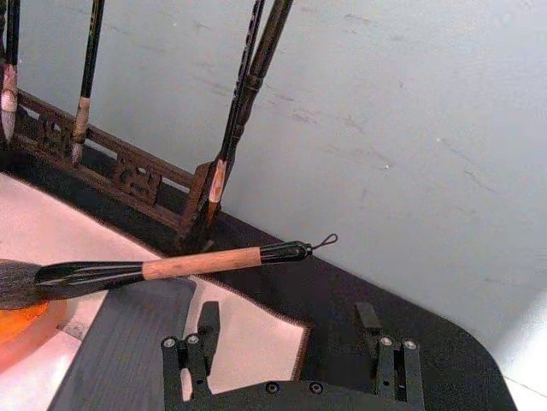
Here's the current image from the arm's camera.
The camera sees the spot at pixel <258, 258> at a depth of 9.0 in.
The camera is separated from the spot at pixel <503, 205> by 15.4 in.
The spot at pixel <166, 212> is at a depth of 12.7 in.
